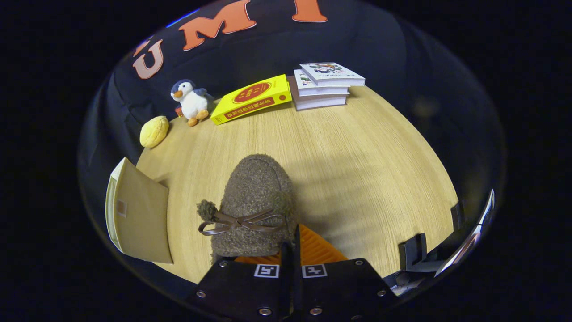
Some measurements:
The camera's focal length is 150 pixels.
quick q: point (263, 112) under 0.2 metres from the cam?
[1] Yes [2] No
[2]

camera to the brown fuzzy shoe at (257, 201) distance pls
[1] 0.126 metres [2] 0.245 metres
[1]

